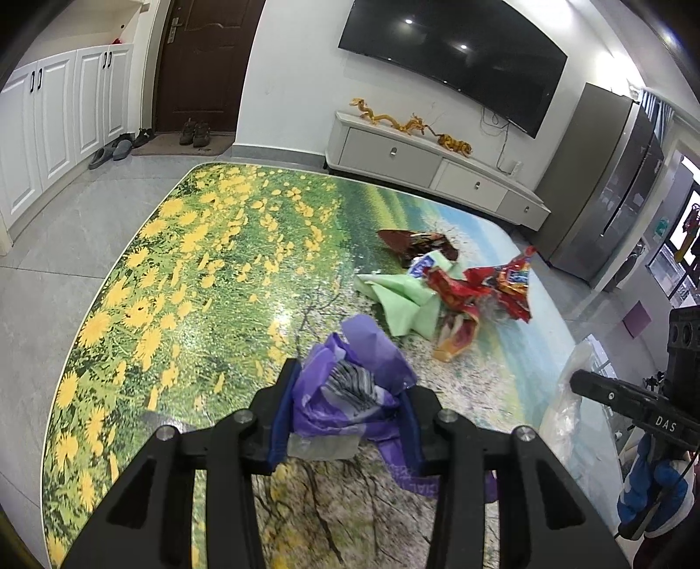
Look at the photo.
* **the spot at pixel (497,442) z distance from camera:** 0.07 m
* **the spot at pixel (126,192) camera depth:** 0.99 m
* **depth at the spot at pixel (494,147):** 1.59 m
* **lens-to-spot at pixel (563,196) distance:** 1.57 m
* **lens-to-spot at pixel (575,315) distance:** 1.40 m
